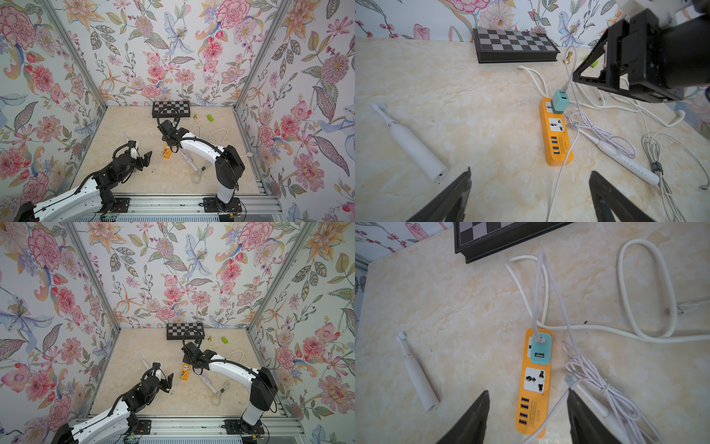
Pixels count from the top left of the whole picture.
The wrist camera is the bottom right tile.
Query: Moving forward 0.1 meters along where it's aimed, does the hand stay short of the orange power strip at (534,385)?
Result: No
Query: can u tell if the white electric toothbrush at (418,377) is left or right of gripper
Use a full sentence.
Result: In this image, the white electric toothbrush at (418,377) sits on the gripper's left.
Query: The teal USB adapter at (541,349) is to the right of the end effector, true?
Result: Yes
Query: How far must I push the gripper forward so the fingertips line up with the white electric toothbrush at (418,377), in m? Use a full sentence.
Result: Ignoring sideways offset, the white electric toothbrush at (418,377) is ahead of the fingertips along the tool axis by 0.137 meters.
